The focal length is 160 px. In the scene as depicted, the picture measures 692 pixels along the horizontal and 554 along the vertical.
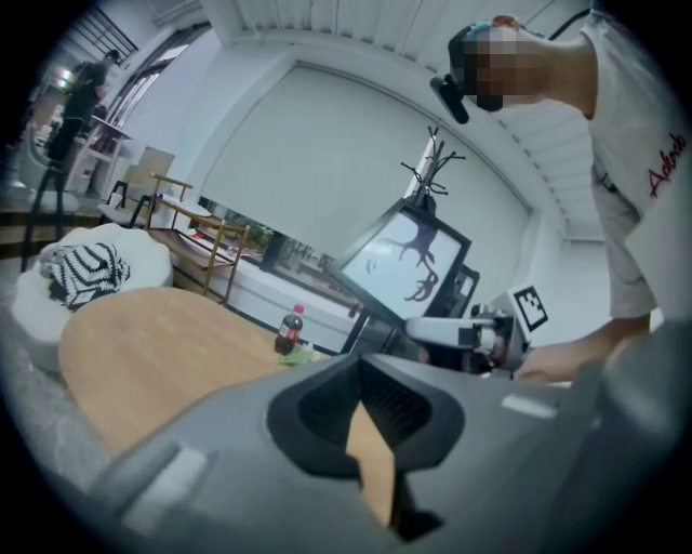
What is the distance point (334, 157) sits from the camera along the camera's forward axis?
3.820 feet

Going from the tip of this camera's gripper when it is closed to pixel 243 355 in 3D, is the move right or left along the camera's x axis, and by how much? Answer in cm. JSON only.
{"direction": "left", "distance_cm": 27.5}

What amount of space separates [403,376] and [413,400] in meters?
0.014

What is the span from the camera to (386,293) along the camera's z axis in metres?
0.204

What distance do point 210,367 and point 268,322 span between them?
35.27 inches

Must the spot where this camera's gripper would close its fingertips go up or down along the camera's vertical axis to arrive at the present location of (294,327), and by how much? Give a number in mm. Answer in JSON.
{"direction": "down", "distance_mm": 97}

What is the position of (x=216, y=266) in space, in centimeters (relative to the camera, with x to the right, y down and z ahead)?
(-70.1, -2.7, 71.5)

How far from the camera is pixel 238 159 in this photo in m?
1.068

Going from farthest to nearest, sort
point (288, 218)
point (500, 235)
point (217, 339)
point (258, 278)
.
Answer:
point (500, 235) > point (288, 218) > point (258, 278) > point (217, 339)

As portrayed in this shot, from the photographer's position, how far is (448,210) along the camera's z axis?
131.1 cm

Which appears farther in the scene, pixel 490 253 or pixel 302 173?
pixel 490 253

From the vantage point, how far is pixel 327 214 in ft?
3.982

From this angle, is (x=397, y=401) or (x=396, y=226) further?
(x=396, y=226)

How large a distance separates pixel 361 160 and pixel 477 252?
1405 millimetres

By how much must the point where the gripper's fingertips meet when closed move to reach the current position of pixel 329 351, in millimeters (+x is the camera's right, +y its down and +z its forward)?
(-166, 543, 1034)

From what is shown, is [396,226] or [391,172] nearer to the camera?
[396,226]

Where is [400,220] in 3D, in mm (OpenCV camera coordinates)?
(80, -82, 246)

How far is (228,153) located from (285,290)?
4.386 feet

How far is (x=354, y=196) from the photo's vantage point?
121.9cm

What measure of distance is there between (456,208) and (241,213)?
6.223 feet

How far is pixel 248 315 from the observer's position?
105.6 cm

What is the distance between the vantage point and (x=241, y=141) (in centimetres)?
104.5

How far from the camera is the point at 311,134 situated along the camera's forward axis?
1.117m

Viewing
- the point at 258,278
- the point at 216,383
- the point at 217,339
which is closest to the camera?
the point at 216,383

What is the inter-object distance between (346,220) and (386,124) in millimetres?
1012

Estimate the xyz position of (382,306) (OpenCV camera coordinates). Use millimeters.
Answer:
(40, 44, 197)

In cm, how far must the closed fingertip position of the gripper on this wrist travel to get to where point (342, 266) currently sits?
12.2
